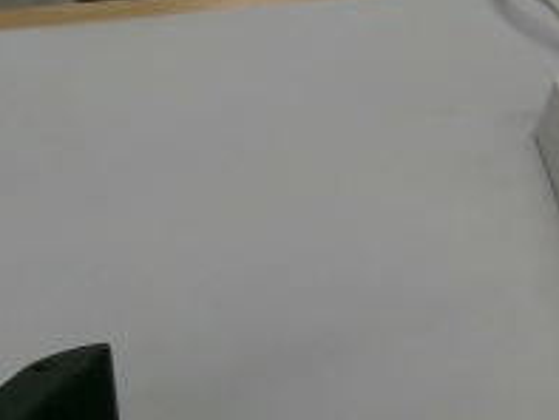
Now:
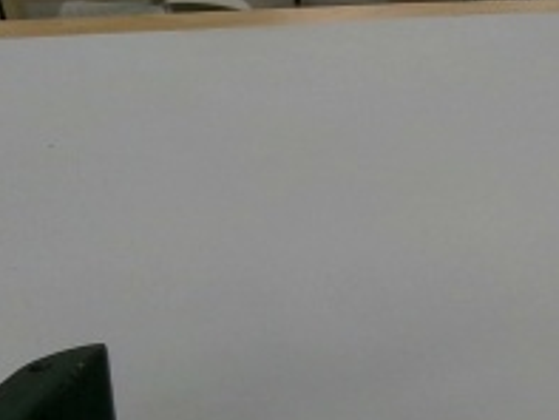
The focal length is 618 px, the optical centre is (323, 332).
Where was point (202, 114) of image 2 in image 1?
[80, 117]
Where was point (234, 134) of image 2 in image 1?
[113, 137]
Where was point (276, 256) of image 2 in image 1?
[156, 265]
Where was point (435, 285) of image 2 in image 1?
[316, 281]
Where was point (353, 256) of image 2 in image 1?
[234, 258]
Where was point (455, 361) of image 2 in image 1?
[334, 358]
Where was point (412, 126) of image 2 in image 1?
[297, 116]
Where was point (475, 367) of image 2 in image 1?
[353, 362]
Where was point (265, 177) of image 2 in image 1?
[145, 181]
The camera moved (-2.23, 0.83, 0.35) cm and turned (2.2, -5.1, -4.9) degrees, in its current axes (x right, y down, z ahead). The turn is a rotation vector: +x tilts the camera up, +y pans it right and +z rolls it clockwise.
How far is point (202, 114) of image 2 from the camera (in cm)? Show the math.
Match in image 1: (80, 117)
Lens distortion: small
Without the rotation = (80, 117) rotated by (-2.2, 5.1, 4.9) degrees = (161, 132)
Disparity in x = 161 - 202 = -41 px
Pixels from centre = 161 - 323 = -162 px
Depth = (focal length × move right - pixels from centre × move ahead) / disparity = (618 × (-2.23) - (-162) × 0.35) / (-41) = (-1378.14 - (-56.7)) / (-41) = -1321.44 / (-41) = 32.2 cm
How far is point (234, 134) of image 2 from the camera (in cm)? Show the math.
Match in image 1: (113, 137)
Lens distortion: small
Without the rotation = (113, 137) rotated by (-2.2, 5.1, 4.9) degrees = (190, 153)
Disparity in x = 190 - 234 = -44 px
Pixels from centre = 190 - 323 = -133 px
Depth = (focal length × move right - pixels from centre × move ahead) / disparity = (618 × (-2.23) - (-133) × 0.35) / (-44) = (-1378.14 - (-46.55)) / (-44) = -1331.59 / (-44) = 30.3 cm
